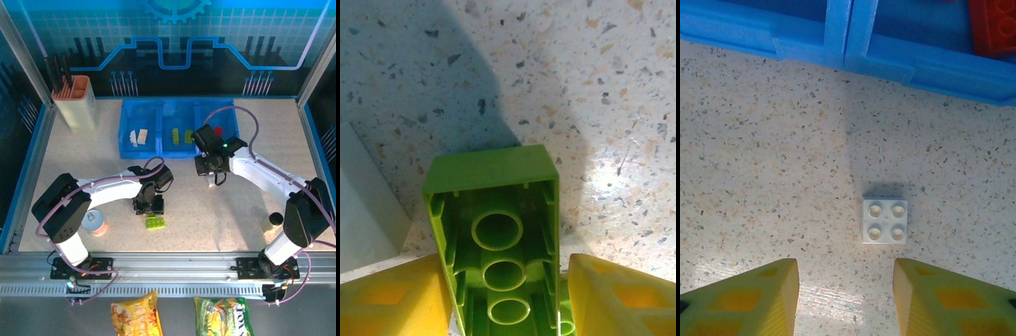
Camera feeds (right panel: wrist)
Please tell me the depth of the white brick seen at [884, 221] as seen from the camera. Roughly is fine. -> I'd say 194 millimeters.
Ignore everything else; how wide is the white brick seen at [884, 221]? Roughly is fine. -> About 32 millimeters across.
